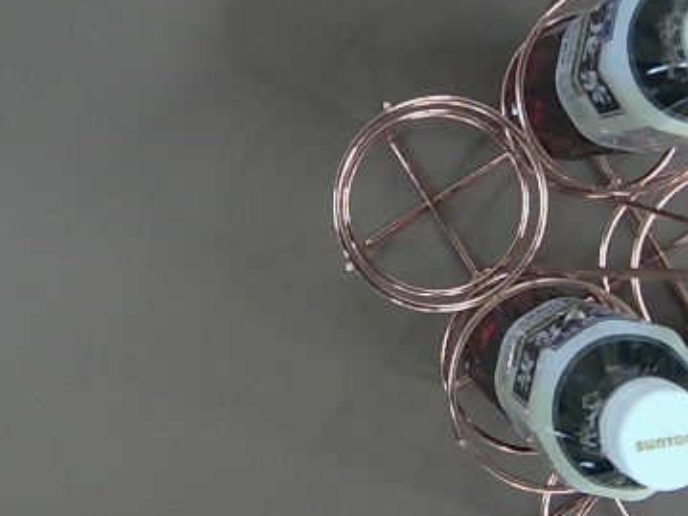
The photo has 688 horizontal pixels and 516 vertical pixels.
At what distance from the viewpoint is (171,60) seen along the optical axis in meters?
0.453

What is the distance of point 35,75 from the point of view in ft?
1.506

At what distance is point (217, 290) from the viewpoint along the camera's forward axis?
0.460 metres

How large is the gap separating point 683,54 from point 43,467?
1.207ft

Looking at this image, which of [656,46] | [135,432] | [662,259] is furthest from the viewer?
[135,432]

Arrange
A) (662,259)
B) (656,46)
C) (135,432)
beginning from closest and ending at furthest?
1. (656,46)
2. (662,259)
3. (135,432)

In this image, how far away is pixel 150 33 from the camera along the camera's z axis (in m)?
0.453

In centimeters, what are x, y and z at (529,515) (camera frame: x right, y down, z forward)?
(9.5, 13.1, 45.7)

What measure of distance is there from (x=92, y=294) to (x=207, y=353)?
6.6cm

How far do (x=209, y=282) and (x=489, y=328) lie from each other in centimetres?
14.6

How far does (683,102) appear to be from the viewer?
0.299 meters

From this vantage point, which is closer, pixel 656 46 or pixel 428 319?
pixel 656 46

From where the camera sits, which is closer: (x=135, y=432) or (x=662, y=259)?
(x=662, y=259)

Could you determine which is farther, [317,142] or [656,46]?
[317,142]

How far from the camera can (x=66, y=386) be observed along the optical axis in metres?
0.470

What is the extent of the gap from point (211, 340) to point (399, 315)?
0.096 m

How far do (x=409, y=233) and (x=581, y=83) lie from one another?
136 mm

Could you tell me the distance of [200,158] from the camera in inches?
17.95

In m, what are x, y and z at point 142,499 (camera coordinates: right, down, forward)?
(-0.102, 0.123, 0.471)

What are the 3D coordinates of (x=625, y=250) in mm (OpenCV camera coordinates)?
(143, -4, 443)

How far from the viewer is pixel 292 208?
0.454m

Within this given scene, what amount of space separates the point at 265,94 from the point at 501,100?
4.67 inches

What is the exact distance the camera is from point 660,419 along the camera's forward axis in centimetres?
28.0
